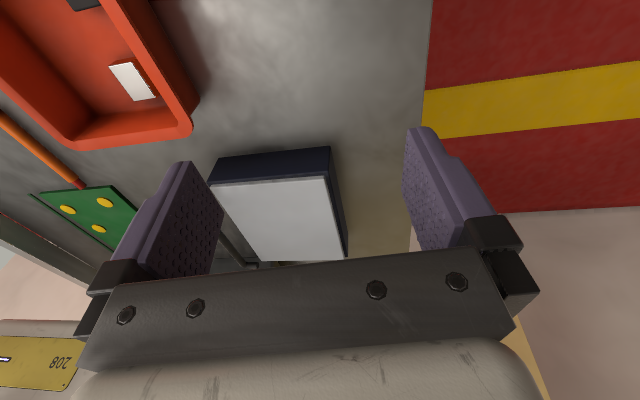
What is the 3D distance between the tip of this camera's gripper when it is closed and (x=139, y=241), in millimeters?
71

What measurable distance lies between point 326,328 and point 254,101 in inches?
11.71

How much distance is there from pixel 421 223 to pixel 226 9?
25.8 cm

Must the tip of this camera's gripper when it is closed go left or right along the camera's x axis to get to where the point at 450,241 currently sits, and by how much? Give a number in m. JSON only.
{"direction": "right", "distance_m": 0.048}

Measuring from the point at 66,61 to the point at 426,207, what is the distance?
1.280 feet

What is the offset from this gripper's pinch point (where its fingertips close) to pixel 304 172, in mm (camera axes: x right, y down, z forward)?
(-11, -21, 189)

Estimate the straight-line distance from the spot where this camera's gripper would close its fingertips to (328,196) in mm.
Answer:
205

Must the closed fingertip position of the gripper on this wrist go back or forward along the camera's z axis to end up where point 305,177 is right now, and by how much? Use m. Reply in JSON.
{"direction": "forward", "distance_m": 0.190}

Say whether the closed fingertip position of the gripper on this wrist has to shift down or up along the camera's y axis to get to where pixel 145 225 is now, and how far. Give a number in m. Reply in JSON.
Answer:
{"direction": "down", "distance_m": 0.021}

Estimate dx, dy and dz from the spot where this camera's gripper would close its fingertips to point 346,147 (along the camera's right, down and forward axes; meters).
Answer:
(0.042, -0.056, 0.216)

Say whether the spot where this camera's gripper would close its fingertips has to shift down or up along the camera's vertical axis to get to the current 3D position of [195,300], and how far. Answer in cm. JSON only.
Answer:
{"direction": "down", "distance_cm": 3.6}

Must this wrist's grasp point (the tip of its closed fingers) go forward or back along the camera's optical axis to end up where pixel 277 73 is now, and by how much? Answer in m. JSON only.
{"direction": "forward", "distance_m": 0.152}

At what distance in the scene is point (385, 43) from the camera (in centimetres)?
25.3

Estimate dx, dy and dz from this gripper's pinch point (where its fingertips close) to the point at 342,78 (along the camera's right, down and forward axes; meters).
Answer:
(0.031, -0.115, 0.150)

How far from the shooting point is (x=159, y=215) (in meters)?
0.099

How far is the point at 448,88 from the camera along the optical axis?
1120 mm

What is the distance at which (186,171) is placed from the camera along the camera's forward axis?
0.115m

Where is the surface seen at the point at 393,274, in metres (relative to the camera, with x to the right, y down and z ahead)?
(0.017, 0.017, 0.063)

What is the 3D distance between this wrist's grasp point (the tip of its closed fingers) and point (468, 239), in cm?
7.7

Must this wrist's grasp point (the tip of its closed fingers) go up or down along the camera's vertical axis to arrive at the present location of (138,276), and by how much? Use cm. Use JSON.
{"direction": "down", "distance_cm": 3.6}
